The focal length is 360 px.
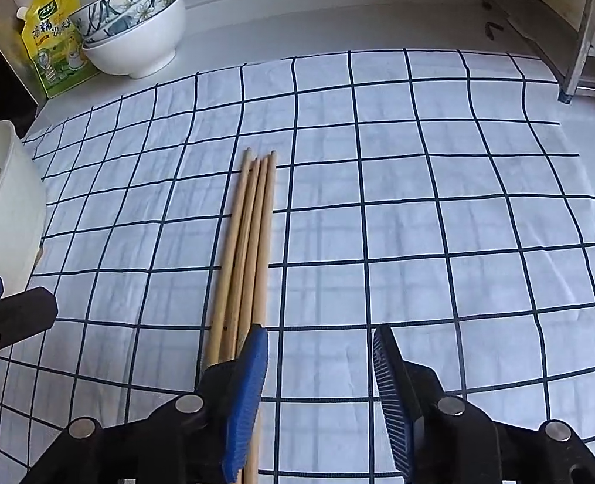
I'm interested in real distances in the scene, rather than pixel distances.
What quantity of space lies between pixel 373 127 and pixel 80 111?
0.385 metres

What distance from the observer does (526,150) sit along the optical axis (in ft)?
0.731

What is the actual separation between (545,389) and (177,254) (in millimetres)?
237

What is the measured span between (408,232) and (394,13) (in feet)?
1.058

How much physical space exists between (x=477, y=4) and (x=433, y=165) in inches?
12.89

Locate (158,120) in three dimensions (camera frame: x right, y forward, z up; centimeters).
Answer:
(-13.3, 31.3, 11.5)

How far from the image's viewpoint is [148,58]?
353mm

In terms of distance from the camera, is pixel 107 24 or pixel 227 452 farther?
pixel 107 24

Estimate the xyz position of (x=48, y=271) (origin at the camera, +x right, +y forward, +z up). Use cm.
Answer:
(-21.3, 25.4, -2.3)

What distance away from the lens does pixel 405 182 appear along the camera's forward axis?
0.747 ft

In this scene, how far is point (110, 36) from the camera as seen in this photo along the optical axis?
30.8 centimetres

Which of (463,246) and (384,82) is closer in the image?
(463,246)

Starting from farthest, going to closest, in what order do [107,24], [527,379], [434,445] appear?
[107,24]
[527,379]
[434,445]

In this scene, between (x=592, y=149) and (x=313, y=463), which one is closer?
(x=313, y=463)

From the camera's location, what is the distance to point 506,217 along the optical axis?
7.81 inches

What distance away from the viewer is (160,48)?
1.149 feet

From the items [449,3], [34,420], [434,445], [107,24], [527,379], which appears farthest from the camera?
[449,3]

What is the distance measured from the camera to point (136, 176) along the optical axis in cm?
28.5

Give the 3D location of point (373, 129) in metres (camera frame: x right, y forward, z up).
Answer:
(0.056, 0.258, 0.084)

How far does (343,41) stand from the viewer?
1.135 ft

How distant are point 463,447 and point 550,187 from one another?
21.5 centimetres

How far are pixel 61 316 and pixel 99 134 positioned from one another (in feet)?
0.654

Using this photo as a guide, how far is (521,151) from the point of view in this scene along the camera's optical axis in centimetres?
22.3
